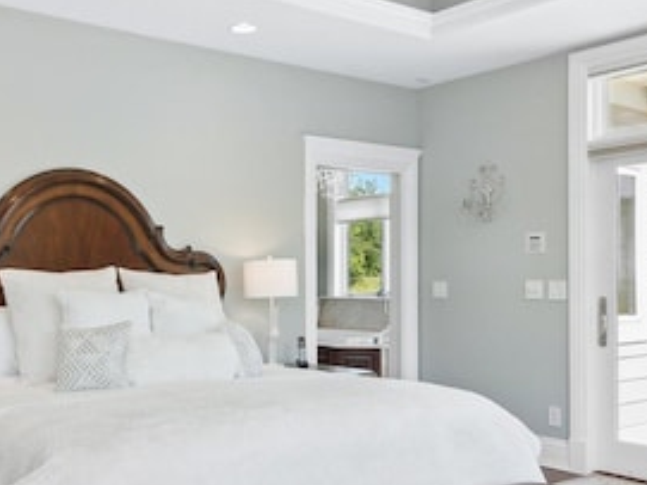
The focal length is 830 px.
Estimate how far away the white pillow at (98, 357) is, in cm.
342.4
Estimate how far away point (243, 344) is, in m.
4.133
